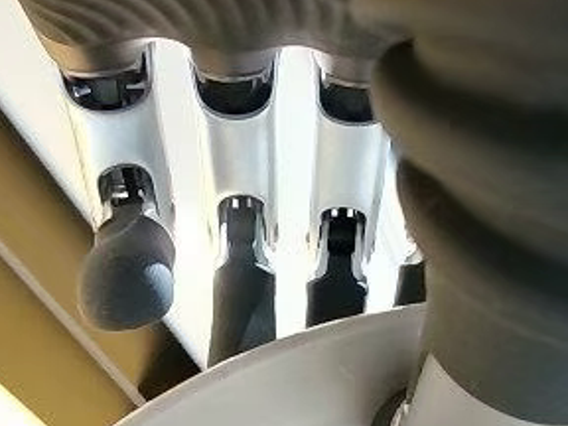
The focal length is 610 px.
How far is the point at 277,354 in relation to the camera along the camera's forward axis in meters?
0.101

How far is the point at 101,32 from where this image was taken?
108 millimetres

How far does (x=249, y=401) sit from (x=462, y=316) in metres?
0.043

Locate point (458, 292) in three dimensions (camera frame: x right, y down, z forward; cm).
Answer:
(2.0, 0.9, 7.0)

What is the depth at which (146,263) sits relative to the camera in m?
0.134

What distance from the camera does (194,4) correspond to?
0.322ft

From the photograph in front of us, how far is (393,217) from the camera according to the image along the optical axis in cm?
16.5

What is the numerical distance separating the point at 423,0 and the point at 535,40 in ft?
0.034

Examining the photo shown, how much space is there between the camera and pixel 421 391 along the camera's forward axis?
0.287 feet

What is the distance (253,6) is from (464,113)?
0.047 meters

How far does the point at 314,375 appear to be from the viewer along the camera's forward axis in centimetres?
10.3

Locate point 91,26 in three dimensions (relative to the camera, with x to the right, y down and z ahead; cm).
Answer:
(-3.0, -2.8, 10.7)

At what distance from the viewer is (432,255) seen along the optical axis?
0.230ft

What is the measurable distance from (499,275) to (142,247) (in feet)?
0.292

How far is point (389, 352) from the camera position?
10.6 centimetres

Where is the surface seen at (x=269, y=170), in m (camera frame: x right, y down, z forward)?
(-0.004, -0.011, 0.173)
